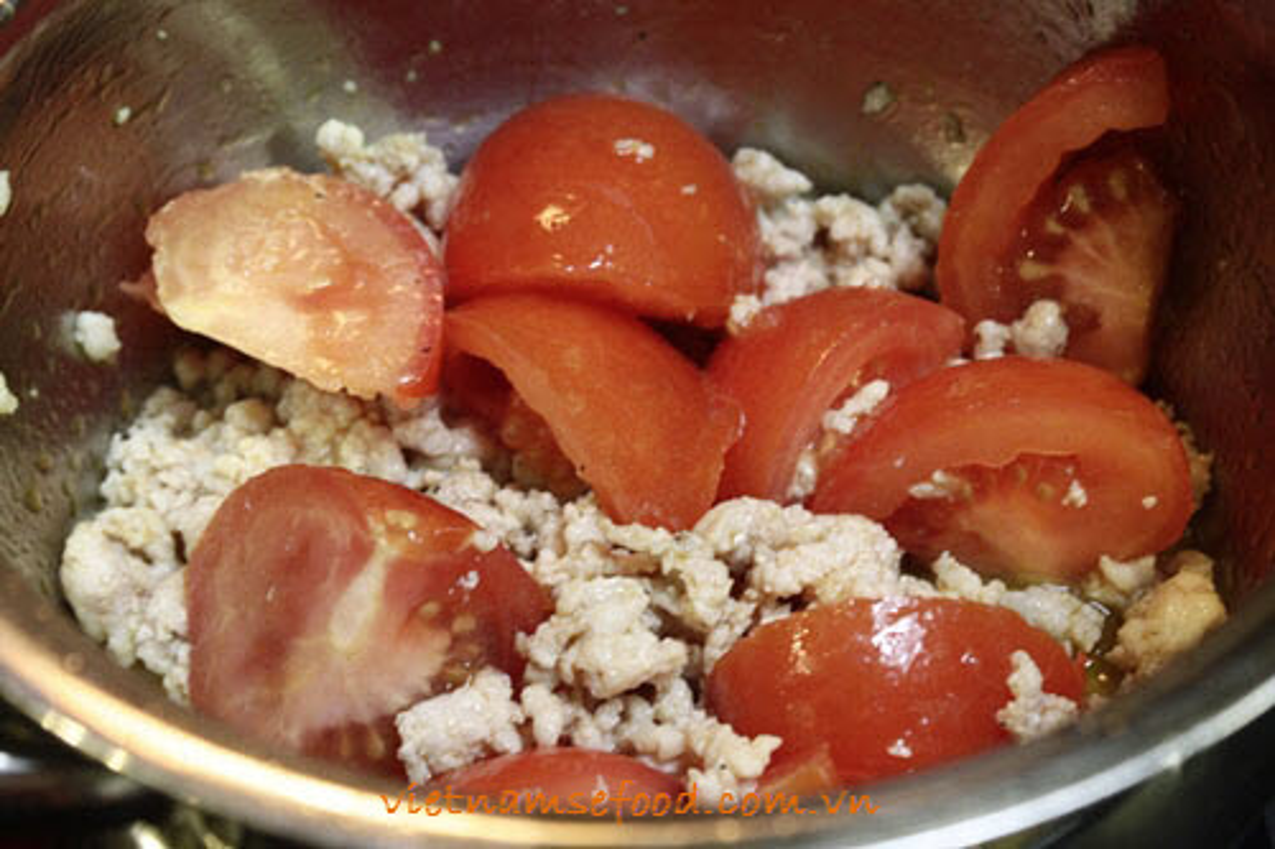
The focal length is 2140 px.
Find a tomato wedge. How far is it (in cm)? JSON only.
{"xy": [883, 682], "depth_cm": 31.2}
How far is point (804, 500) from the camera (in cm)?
36.3
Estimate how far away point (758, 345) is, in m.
0.371
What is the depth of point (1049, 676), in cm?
31.9
